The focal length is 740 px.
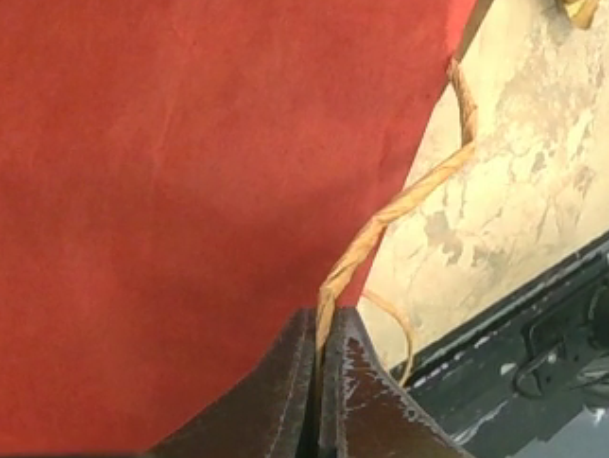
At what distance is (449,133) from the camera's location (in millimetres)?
564

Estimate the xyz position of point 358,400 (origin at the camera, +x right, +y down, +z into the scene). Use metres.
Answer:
(0.007, 0.022, 0.095)

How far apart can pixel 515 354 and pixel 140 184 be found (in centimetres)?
51.6

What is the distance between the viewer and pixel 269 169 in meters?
0.168

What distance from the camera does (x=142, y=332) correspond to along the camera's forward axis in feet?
0.555

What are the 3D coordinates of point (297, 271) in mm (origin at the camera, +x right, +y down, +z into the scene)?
(-1, 9, 166)

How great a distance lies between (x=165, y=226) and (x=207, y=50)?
4.1 cm

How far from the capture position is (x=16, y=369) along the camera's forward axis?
170 millimetres

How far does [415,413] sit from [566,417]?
63.5cm

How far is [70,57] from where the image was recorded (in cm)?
17.1

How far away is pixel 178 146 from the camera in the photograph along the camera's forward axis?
0.169 meters

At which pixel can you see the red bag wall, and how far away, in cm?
(55, 78), 17.1 cm

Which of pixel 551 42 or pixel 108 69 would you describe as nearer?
pixel 108 69

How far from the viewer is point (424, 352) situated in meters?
0.575

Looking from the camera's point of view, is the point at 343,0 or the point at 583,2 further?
the point at 583,2

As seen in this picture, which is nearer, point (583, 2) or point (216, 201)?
point (216, 201)

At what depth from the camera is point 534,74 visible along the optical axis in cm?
61.1

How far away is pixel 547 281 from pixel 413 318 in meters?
0.154
